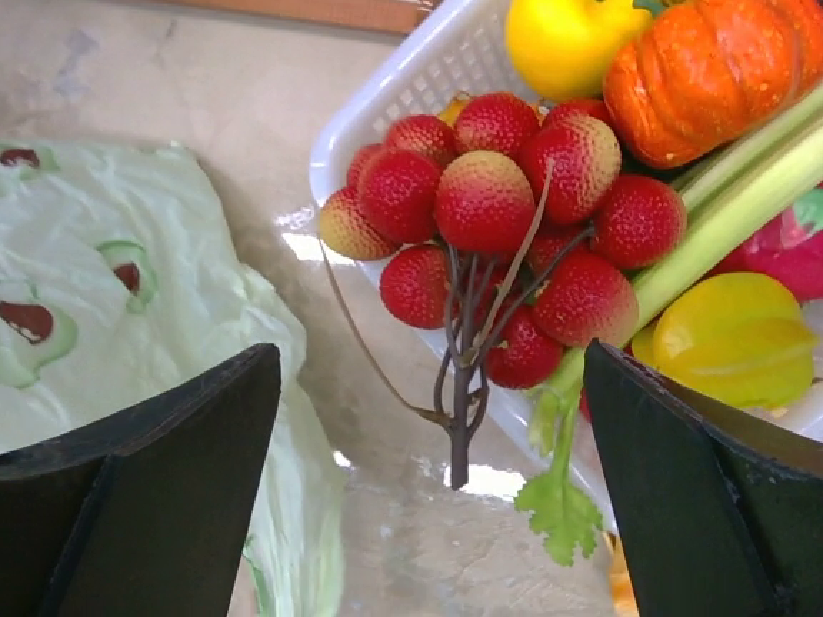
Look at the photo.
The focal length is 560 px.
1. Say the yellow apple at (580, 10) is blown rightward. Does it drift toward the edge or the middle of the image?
the edge
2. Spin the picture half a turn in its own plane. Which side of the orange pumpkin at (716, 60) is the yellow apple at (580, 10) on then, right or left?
right
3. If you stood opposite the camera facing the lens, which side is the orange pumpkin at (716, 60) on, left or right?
left
